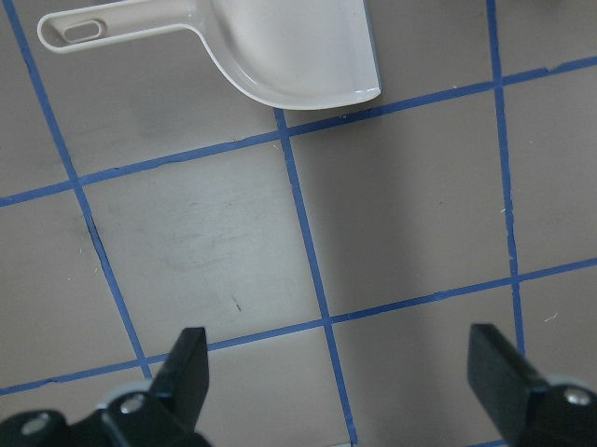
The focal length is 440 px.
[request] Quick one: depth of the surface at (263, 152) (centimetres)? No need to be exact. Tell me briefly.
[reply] I'd say 48 cm.
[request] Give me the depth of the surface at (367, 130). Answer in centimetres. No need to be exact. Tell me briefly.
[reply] Roughly 48 cm.
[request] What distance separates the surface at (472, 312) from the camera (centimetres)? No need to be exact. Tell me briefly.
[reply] Roughly 55 cm from the viewpoint.
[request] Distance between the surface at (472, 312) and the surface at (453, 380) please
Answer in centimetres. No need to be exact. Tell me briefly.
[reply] roughly 10 cm
